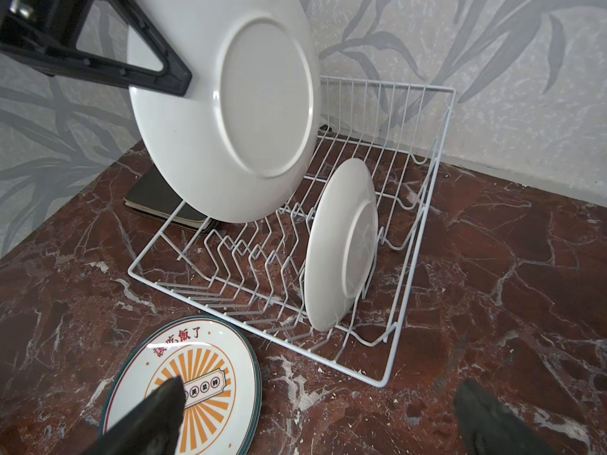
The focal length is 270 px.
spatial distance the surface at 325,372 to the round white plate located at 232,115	31.3cm
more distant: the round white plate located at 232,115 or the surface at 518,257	the surface at 518,257
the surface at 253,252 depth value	46.6cm
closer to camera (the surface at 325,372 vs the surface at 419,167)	the surface at 325,372
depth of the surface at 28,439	37.9cm
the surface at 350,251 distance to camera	29.4cm
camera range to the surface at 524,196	45.0cm
